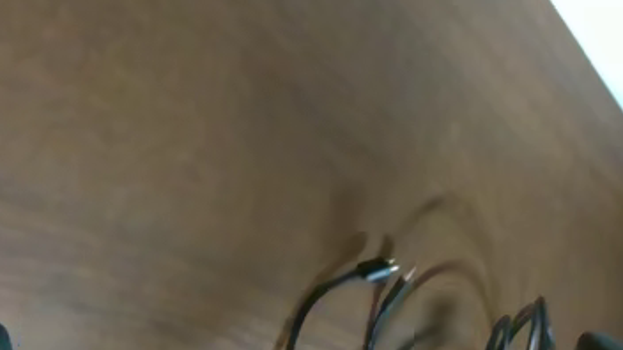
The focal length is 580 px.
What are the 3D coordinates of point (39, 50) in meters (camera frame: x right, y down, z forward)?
(-0.128, -0.059, 0.265)

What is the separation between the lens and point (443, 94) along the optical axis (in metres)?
0.474

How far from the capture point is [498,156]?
0.537m

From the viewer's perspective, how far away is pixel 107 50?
0.286m

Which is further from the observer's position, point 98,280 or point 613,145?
point 613,145

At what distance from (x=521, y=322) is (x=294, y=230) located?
12.52 inches

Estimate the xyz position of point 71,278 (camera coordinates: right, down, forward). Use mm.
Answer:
(-119, 51, 283)

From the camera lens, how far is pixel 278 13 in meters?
0.356

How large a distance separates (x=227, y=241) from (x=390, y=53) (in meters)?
0.189

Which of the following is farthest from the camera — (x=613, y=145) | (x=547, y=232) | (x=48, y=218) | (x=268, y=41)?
(x=613, y=145)

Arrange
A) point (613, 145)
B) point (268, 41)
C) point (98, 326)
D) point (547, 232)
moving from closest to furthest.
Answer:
point (98, 326) < point (268, 41) < point (547, 232) < point (613, 145)

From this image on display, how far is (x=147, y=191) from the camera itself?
30.7cm

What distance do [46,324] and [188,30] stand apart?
0.552 feet

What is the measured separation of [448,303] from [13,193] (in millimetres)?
363

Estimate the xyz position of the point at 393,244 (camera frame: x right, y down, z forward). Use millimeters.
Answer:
(63, 53, 445)

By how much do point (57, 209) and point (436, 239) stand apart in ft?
1.010

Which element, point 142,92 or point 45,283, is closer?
point 45,283

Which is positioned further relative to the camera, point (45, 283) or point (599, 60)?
point (599, 60)

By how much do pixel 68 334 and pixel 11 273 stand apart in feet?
0.142

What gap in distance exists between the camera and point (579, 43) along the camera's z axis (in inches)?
24.90

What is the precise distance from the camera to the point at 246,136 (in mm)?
347

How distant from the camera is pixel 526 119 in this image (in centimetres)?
56.7

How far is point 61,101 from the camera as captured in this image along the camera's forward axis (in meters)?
0.273
